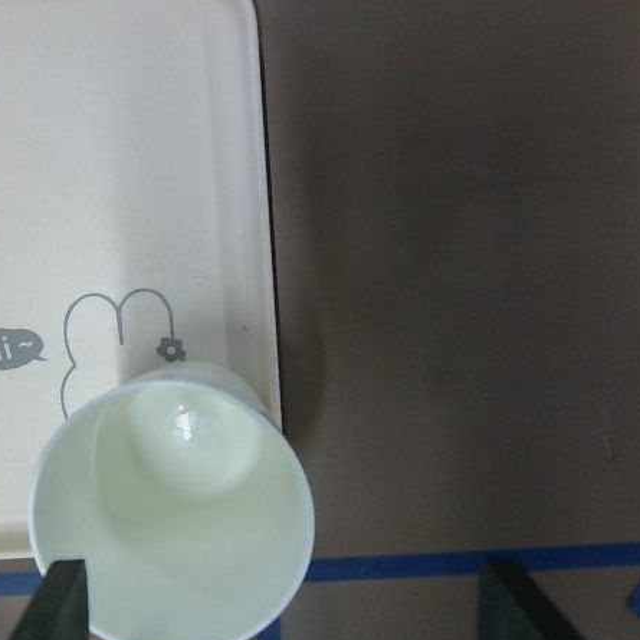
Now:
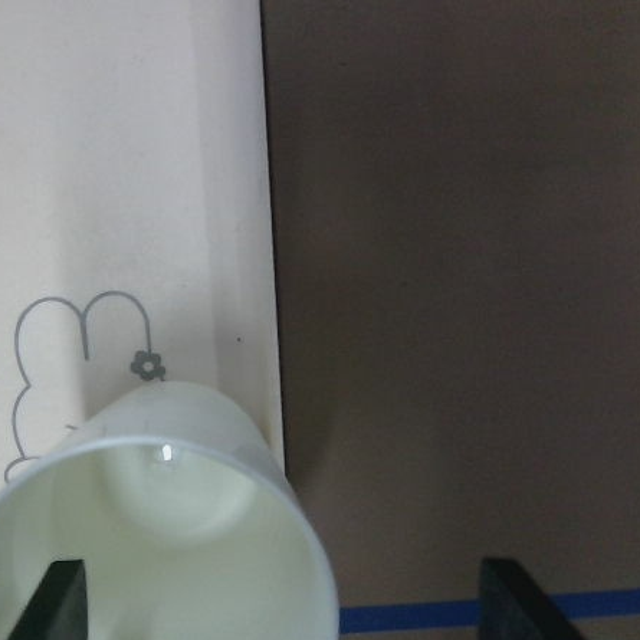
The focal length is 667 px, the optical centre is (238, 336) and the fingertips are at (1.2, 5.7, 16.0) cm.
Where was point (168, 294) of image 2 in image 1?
[188, 290]
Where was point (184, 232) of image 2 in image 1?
[201, 241]
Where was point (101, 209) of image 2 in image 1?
[134, 222]
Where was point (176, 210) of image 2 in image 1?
[194, 223]
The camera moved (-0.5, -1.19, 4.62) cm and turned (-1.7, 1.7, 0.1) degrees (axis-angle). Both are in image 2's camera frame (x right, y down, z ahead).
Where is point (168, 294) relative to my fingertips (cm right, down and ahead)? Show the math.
In image 1: (188, 290)
Lens distortion: small
With the camera's turn undone = (188, 290) rotated by (1.7, -1.7, -0.1) degrees = (168, 270)
Shift in y = 270 - 294 = -24 px
Pixels from centre = 270 - 336 = -66 px
Depth = (focal length · move down - pixels from centre · move ahead) / shift = (667 · (-1.19) - (-66) · 4.62) / (-24) = (-793.73 - (-304.92)) / (-24) = -488.81 / (-24) = 20.4 cm
Right of the camera = (x - centre x) · depth / focal length = (168 - 238) · 20.4 / 667 = -2.1 cm
Down from the camera = (y - centre y) · depth / focal length = (294 - 336) · 20.4 / 667 = -1.3 cm
From the fingertips = (right, down, depth) - fingertips = (-2.1, -1.3, 20.4) - (1.2, 5.7, 16.0) = (-3.3, -7.0, 4.4) cm
Would the fingertips close on that exact spot? no
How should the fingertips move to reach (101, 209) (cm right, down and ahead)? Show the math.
In image 1: (134, 222)
Lens distortion: small
With the camera's turn undone = (134, 222) rotated by (1.7, -1.7, -0.1) degrees = (113, 201)
Shift in x = 113 - 101 = 12 px
Pixels from centre = 113 - 238 = -125 px
Depth = (focal length · move right - pixels from centre · move ahead) / shift = (667 · (-0.5) - (-125) · 4.62) / 12 = (-333.5 - (-577.5)) / 12 = 244 / 12 = 20.3 cm
Right of the camera = (x - centre x) · depth / focal length = (101 - 238) · 20.3 / 667 = -4.2 cm
Down from the camera = (y - centre y) · depth / focal length = (209 - 336) · 20.3 / 667 = -3.9 cm
From the fingertips = (right, down, depth) - fingertips = (-4.2, -3.9, 20.3) - (1.2, 5.7, 16.0) = (-5.4, -9.6, 4.3) cm
Would the fingertips close on that exact spot? no
